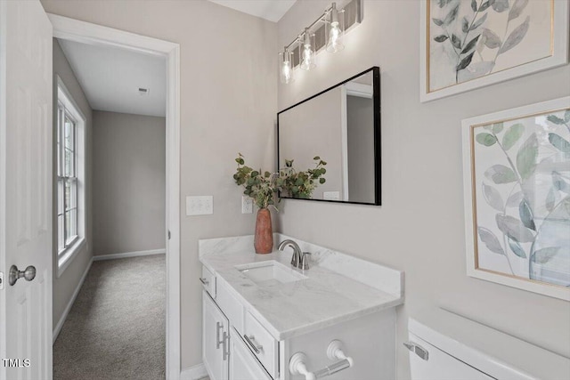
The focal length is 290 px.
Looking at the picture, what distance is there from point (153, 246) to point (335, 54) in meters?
4.86

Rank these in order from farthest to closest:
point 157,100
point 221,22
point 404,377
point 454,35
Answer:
point 157,100 → point 221,22 → point 404,377 → point 454,35

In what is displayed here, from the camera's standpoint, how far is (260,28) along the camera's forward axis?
2.13 metres

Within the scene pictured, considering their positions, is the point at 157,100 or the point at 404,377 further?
the point at 157,100

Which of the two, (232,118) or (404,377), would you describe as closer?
(404,377)

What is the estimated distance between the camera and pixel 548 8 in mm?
780

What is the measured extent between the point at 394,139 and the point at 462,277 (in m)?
0.59

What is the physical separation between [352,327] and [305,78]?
4.75ft

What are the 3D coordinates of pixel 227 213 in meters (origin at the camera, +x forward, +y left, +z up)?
(2.02, 0.40, -0.16)

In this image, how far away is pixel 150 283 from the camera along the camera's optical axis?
372 centimetres

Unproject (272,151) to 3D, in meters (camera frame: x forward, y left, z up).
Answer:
(2.18, 0.09, 0.28)

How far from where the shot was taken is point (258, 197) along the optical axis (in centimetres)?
189

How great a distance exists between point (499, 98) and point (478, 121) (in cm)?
8

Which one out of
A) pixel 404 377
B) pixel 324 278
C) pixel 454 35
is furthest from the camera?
pixel 324 278

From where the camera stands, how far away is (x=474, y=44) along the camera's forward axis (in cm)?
95

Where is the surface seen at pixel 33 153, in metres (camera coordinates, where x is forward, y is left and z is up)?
(1.29, 1.11, 0.16)

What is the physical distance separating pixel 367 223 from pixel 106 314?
275 centimetres

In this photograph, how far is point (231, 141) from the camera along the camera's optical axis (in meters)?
2.02

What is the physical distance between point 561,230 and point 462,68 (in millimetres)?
572

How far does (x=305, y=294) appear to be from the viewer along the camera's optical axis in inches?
49.5

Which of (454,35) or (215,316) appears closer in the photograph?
(454,35)

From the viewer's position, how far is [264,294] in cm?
125

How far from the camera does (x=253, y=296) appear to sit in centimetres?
122
